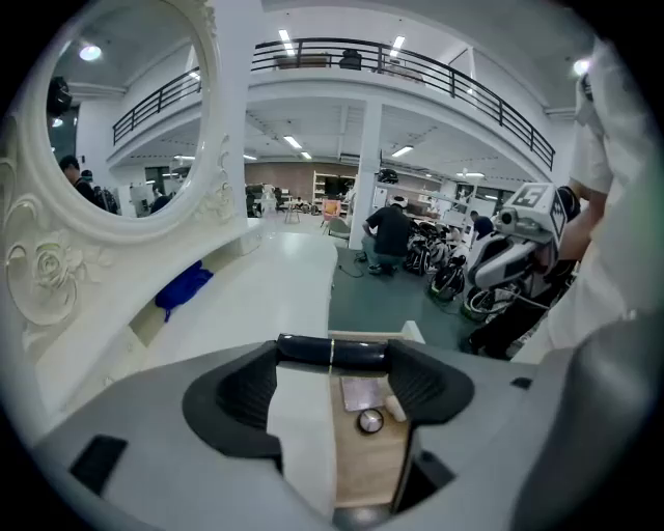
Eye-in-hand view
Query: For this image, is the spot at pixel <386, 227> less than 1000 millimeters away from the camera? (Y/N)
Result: N
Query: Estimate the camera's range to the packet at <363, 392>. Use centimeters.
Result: It's 27.7 centimeters away.
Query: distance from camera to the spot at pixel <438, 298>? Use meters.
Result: Looks like 1.626 meters.
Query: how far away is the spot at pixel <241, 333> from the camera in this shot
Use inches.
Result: About 9.4 inches from the camera.
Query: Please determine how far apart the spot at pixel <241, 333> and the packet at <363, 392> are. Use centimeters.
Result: The distance is about 27.5 centimeters.
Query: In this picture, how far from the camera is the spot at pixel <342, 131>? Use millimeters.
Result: The camera is 3100 millimeters from the spot at pixel <342, 131>.
